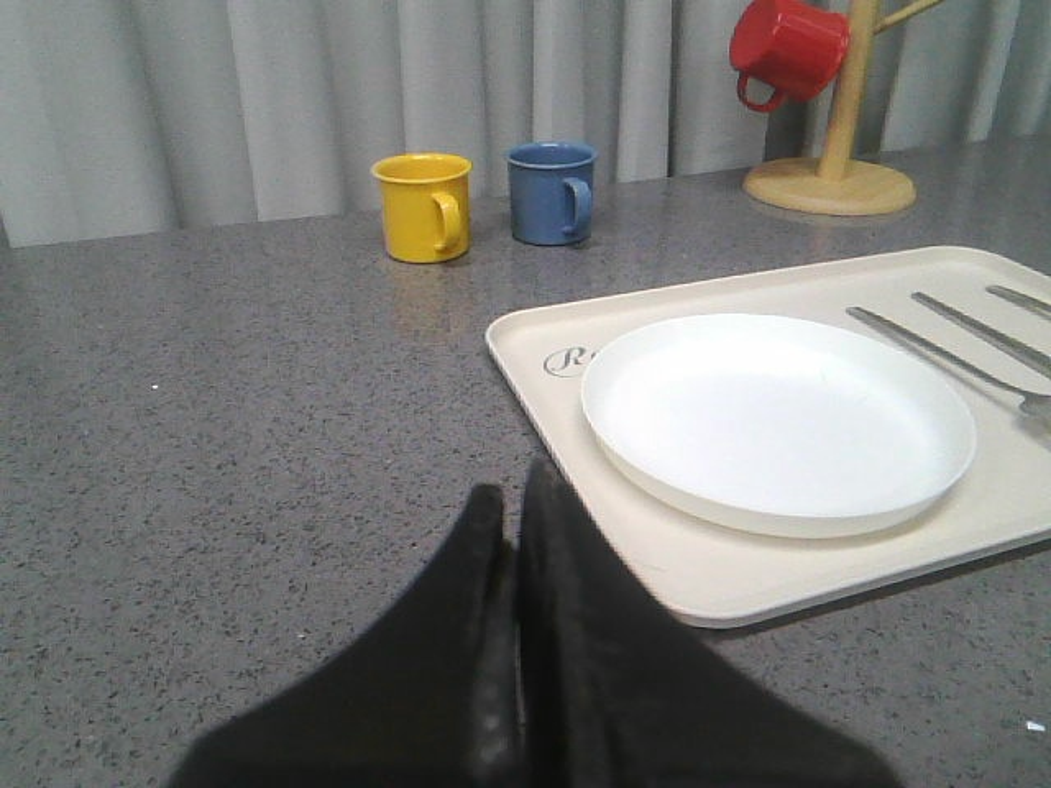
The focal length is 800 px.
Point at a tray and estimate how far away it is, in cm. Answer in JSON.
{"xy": [725, 578], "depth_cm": 31.7}
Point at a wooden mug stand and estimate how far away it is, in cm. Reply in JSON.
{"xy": [833, 184], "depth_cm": 74.6}
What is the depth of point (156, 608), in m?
0.313
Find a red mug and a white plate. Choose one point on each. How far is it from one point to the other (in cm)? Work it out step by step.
Red mug: at (785, 45), depth ≈ 65.0 cm
White plate: at (761, 422), depth ≈ 41.1 cm
Gap across the image ≈ 29.7 cm
Depth gap = 65.0 - 41.1 = 23.9 cm
Distance = sqrt(gap across the image^2 + depth gap^2) = sqrt(29.7^2 + 23.9^2) = 38.1 cm
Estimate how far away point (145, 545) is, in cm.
34.5
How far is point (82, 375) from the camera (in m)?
0.479
